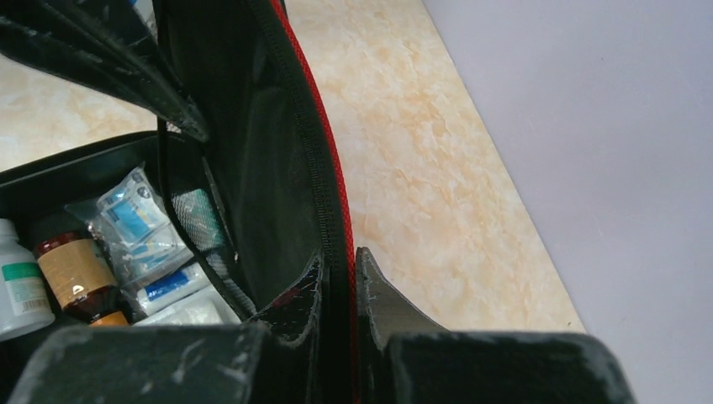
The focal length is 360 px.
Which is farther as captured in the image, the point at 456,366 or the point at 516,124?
the point at 516,124

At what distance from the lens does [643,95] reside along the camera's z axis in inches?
14.59

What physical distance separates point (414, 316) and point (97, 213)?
0.379 m

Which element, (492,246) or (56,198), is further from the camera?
(492,246)

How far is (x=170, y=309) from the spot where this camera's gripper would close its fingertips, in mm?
256

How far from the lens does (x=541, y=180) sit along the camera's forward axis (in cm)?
50.8

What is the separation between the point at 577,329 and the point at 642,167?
24.6cm

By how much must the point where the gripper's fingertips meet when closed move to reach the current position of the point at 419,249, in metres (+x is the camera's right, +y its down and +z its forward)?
(0.084, 0.037, 0.321)

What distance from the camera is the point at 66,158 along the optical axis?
298mm

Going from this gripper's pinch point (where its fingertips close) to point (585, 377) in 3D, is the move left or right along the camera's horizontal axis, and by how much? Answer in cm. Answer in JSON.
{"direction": "right", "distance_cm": 2.4}

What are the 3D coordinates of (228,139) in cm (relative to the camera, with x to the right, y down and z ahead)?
(-7.8, -4.0, 22.2)

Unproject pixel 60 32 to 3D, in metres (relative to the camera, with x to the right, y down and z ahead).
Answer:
(-0.102, -0.059, 0.123)

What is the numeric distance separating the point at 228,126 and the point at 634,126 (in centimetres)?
41.3

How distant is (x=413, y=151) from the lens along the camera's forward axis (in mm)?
509

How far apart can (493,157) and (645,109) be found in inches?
7.90

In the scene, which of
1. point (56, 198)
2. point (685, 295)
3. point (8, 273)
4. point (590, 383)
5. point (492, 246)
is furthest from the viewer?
point (492, 246)

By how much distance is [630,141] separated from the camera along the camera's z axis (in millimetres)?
395

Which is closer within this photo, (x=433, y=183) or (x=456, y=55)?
(x=433, y=183)

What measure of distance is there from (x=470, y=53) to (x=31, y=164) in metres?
0.543

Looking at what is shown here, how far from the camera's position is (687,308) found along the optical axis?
1.292ft

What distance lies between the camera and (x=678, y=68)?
340mm

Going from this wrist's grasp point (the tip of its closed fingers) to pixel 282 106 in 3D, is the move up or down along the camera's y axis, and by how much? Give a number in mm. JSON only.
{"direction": "up", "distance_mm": 59}

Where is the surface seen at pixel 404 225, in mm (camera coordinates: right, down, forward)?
(62, 28, 473)

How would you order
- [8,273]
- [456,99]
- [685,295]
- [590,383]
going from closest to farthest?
[590,383], [8,273], [685,295], [456,99]

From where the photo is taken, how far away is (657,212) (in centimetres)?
39.2

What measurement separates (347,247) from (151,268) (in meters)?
0.297

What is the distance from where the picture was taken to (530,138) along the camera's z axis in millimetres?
503
